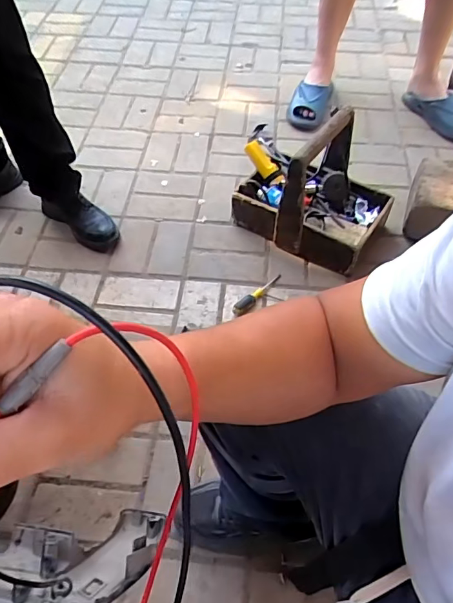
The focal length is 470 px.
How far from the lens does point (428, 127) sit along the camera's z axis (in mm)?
1568

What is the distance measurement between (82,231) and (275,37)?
4.611 ft

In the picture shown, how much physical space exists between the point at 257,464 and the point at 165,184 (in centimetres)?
101.8

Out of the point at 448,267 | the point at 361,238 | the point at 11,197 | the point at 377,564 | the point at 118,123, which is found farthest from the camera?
the point at 118,123

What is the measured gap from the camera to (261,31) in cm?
208.2

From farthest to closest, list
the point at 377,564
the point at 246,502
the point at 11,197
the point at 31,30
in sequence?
the point at 31,30 > the point at 11,197 > the point at 246,502 > the point at 377,564

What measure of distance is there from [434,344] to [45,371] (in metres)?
0.242

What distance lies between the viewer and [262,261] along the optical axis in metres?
1.188

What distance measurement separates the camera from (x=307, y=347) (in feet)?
1.170

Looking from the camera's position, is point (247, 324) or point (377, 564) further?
point (377, 564)

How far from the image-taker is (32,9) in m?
2.000

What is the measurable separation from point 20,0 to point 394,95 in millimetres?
1637

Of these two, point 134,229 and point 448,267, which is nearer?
point 448,267

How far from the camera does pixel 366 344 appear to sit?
36.4cm

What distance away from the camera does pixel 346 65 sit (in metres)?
1.863

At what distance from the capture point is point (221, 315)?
3.613ft

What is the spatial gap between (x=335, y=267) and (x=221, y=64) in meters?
1.165

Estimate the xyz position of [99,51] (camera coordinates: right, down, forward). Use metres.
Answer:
(-0.494, -0.969, 1.843)

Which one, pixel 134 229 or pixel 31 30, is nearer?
pixel 134 229

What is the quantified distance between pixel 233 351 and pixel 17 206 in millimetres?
1163

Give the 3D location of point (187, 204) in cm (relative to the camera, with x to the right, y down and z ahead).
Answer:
(-10.9, -27.1, 132.8)

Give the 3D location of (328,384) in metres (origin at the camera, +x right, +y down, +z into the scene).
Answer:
(0.081, 0.066, 0.375)

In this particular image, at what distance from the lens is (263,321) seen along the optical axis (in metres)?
0.350
